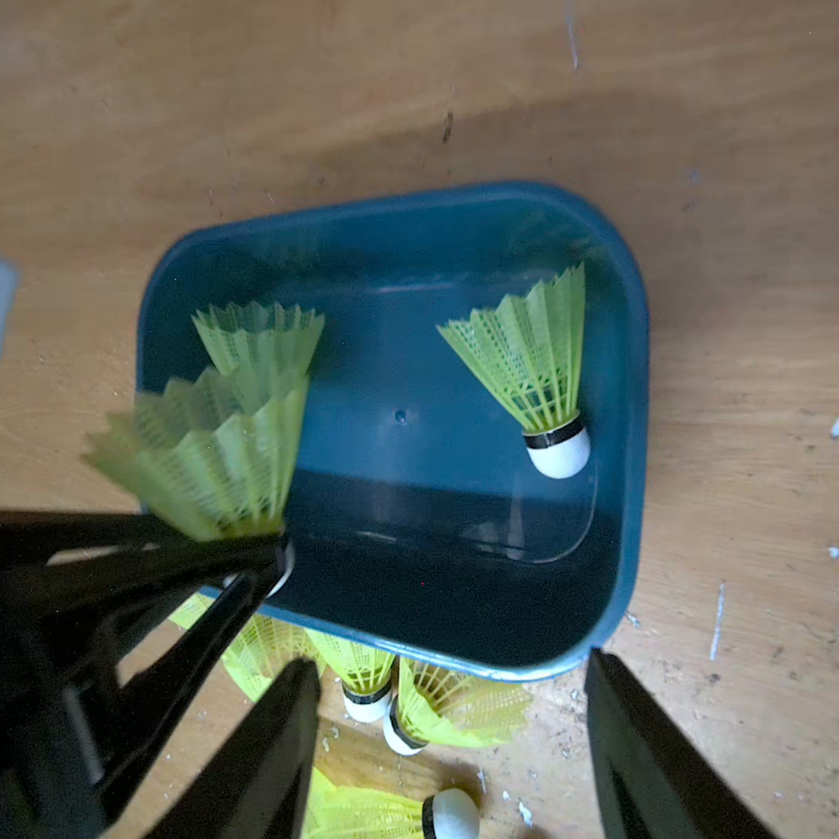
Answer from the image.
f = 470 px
The Euclidean distance from the gripper fingertips to the box at pixel (635, 435) is 9 centimetres.
Relative to the jaws, the side-to-side position of the shuttlecock at pixel (211, 465) is 7 centimetres to the left.
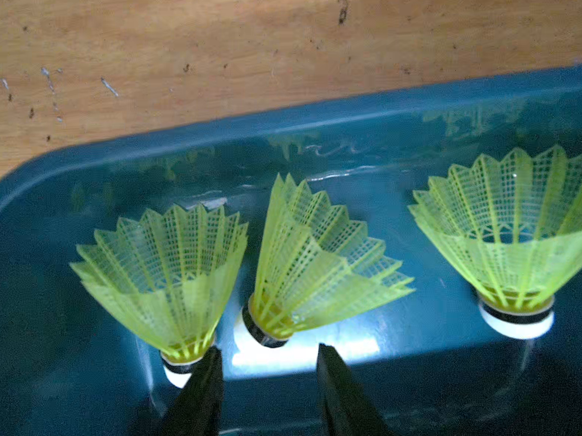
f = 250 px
The Euclidean distance from the gripper fingertips to the box at pixel (17, 338) is 8 centimetres.
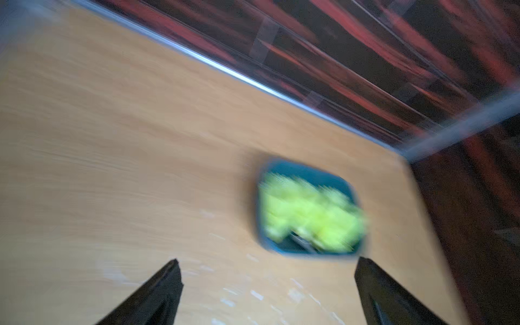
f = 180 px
The Euclidean distance from the gripper fingertips to the full box at pixel (306, 172) is 32 centimetres.
